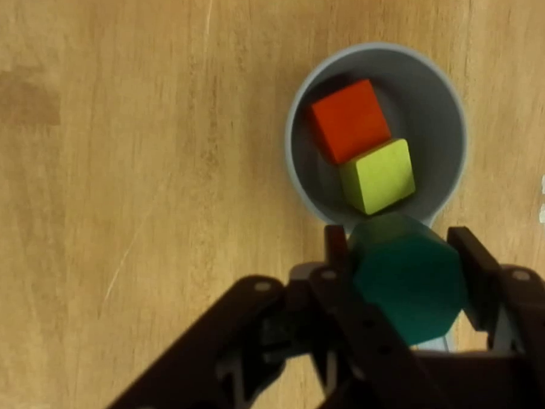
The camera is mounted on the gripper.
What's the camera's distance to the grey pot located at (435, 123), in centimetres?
21.8 centimetres

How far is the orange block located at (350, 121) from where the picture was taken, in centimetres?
21.7 centimetres

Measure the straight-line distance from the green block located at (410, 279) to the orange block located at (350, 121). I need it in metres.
0.102 metres

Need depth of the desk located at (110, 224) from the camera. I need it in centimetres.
24.3 centimetres

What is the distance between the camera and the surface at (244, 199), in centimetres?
24.9 centimetres

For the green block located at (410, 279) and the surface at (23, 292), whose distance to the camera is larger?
The surface at (23, 292)

